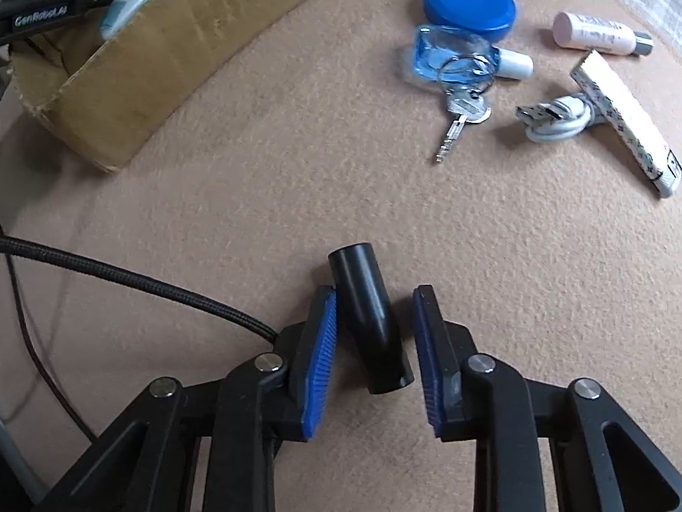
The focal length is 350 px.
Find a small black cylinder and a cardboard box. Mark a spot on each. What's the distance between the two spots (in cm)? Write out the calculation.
Small black cylinder: at (364, 307), depth ≈ 11.4 cm
Cardboard box: at (120, 77), depth ≈ 10.3 cm
Difference across the image ≈ 12.5 cm
Depth difference = 11.4 - 10.3 = 1.1 cm
Total distance = √(difference across the image² + depth difference²) = √(12.5² + 1.1²) = 12.5 cm
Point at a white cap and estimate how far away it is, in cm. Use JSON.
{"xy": [513, 64], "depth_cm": 14.5}
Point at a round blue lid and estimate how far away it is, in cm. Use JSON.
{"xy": [472, 2], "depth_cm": 15.4}
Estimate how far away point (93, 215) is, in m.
0.14
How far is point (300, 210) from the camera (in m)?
0.14
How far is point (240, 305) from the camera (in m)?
0.13
